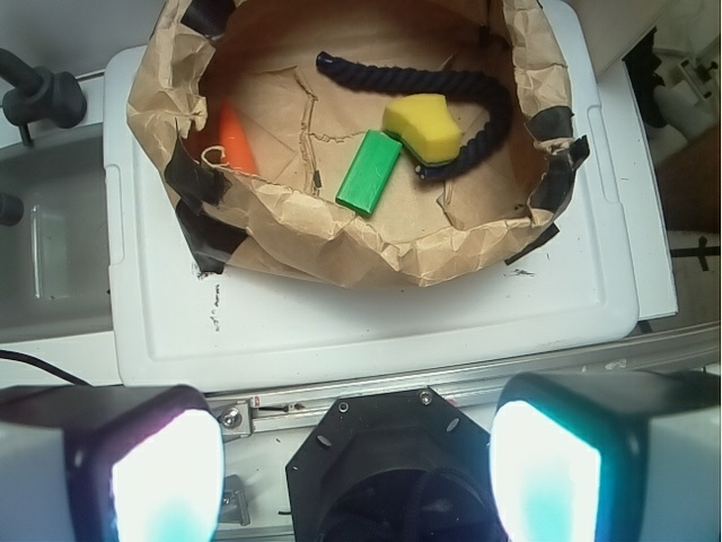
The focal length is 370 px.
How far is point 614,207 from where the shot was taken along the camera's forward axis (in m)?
0.286

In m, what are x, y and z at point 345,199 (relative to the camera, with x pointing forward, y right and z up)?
(0.278, 0.002, 0.057)

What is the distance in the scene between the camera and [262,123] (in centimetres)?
29.6

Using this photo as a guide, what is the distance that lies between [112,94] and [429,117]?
0.271 metres

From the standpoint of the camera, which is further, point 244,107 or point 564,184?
point 244,107

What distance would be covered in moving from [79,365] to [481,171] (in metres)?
0.366

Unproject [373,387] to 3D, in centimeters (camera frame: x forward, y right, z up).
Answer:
(28.0, 2.3, -8.4)

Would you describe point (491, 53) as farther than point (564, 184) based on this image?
Yes

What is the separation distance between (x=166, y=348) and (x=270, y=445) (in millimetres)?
111

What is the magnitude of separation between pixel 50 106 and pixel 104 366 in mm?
227

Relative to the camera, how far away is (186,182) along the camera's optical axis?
7.26 inches

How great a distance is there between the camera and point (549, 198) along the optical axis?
0.603 feet

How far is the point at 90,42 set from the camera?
0.963 ft

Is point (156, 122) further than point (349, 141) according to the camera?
No

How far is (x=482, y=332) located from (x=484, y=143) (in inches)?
5.65

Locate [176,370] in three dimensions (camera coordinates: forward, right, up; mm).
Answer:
(287, -130, -74)

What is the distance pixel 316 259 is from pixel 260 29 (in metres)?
0.212

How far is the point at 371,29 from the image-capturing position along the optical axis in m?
0.294

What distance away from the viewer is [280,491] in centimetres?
27.5

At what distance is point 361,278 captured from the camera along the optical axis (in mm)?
197

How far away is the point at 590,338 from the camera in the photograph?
0.278 metres
